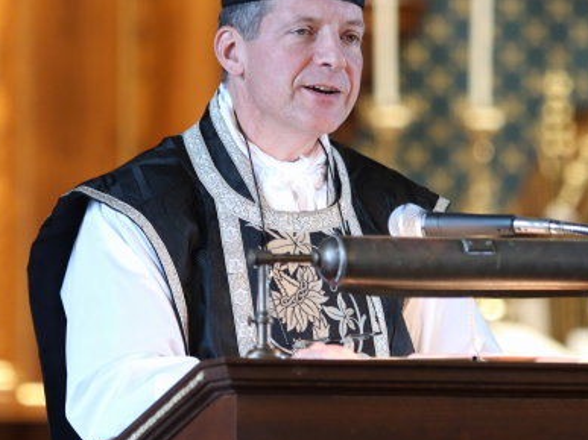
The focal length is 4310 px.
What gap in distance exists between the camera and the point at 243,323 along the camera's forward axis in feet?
22.3

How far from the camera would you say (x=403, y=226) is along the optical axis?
559 cm

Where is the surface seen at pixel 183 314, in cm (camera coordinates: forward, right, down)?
(668, -17, 15)

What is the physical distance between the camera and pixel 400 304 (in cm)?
719

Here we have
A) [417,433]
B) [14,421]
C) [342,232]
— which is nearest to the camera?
[417,433]

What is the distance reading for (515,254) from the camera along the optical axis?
16.2 ft

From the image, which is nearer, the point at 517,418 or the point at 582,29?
the point at 517,418

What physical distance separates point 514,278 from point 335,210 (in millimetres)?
2266

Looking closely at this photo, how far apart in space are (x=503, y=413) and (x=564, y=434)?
0.25 ft

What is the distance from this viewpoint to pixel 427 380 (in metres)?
4.70

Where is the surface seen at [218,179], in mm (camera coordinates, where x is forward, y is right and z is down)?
(7078, -125, -66)

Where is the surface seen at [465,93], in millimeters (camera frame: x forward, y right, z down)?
(16887, 674, -498)

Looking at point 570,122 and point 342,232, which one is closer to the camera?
point 342,232

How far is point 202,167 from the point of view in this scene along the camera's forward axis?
7.10 meters

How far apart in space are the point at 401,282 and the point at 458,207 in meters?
11.7

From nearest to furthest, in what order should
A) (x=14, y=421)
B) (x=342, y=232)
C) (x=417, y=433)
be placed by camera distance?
(x=417, y=433), (x=342, y=232), (x=14, y=421)

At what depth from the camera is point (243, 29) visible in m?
7.00

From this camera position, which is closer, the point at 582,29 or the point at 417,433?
the point at 417,433

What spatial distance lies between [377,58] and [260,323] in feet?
35.8

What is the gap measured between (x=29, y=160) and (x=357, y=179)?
794 centimetres

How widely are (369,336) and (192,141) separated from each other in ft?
1.76

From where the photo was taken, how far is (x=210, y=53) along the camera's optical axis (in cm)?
1625

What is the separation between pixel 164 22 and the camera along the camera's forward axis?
52.9 ft
